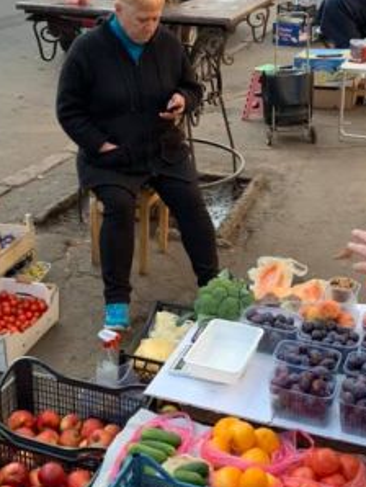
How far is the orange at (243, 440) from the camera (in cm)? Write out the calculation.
Edge pixels: (240, 420), (240, 455)
Actual size ≈ 12.3 cm
Size in the image = 455 - 420 = 35 px
Focal length ≈ 780 px
Distance = focal length * actual size / size in the image = 780 * 12.3 / 35 = 274.1 cm
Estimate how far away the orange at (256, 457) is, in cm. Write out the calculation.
Edge pixels: (241, 455), (271, 459)
Actual size ≈ 10.5 cm
Size in the image = sqrt((271 - 241)^2 + (459 - 455)^2) = 30 px
Distance = focal length * actual size / size in the image = 780 * 10.5 / 30 = 273.0 cm
